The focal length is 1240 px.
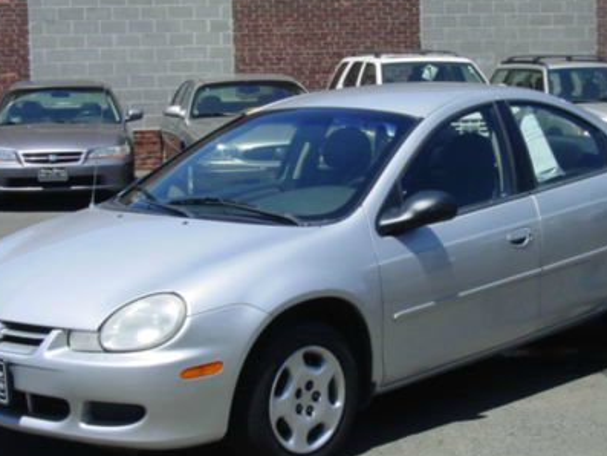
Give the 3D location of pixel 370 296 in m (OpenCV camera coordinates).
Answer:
(0.29, 0.29, 5.38)

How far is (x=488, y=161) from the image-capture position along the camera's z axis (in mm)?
6205

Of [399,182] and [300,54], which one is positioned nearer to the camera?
[399,182]

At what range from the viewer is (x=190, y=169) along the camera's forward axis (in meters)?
6.41

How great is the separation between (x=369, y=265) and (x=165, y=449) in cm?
119

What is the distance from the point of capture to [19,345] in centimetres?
503

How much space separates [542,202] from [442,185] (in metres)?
0.68

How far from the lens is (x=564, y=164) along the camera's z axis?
21.8 ft

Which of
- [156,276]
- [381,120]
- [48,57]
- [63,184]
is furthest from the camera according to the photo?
[48,57]

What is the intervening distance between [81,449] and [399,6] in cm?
1667

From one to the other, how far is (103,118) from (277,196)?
991cm

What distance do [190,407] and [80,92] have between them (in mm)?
11364

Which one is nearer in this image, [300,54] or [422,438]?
[422,438]

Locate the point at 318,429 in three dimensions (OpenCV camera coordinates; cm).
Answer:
(7, 85, 529)

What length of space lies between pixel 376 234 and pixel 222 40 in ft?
51.0

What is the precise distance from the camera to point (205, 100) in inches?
591

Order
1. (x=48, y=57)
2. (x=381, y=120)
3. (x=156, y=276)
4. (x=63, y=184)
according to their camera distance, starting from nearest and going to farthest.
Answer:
1. (x=156, y=276)
2. (x=381, y=120)
3. (x=63, y=184)
4. (x=48, y=57)

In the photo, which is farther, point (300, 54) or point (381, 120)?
point (300, 54)

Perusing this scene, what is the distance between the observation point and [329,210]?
5.55 m

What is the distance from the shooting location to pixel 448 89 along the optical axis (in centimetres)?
650

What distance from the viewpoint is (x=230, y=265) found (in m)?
5.06

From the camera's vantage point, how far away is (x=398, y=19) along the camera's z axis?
21.3 m

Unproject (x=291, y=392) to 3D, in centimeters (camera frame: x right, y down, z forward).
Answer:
(-5, 68, 512)
